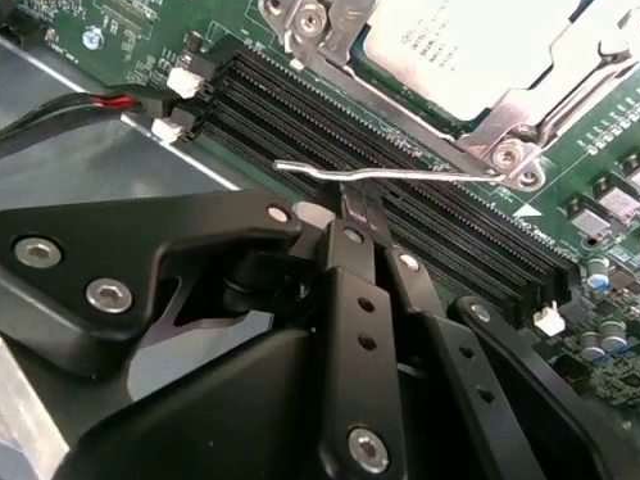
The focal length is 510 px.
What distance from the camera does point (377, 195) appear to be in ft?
0.518

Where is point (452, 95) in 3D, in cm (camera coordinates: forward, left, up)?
(14.2, -3.7, 4.0)

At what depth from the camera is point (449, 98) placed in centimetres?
14.3

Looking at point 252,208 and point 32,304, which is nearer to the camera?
point 32,304

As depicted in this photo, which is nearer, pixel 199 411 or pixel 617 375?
pixel 199 411

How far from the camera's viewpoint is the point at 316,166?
0.179 meters

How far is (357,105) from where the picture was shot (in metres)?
0.162

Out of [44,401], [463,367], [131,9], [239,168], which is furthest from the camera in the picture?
[239,168]

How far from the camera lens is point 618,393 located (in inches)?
8.32

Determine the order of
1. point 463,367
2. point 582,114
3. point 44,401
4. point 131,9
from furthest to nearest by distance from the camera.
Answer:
point 131,9 → point 582,114 → point 463,367 → point 44,401

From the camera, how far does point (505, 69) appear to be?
0.134 m

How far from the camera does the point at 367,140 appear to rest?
165 mm

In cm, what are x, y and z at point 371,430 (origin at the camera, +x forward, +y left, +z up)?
(6.8, -0.7, -2.5)

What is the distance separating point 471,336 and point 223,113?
11.4cm

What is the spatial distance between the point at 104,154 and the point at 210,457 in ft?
0.449

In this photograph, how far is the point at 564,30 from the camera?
124 millimetres

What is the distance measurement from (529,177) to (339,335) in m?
0.106

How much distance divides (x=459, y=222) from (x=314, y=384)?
0.117 meters

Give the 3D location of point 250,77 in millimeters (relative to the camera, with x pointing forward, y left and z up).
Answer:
(163, 22, 53)

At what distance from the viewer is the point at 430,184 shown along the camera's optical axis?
16.9 centimetres

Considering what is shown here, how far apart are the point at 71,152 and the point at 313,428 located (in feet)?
0.454

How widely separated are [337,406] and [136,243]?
43 mm

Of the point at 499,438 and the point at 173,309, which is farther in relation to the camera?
the point at 173,309
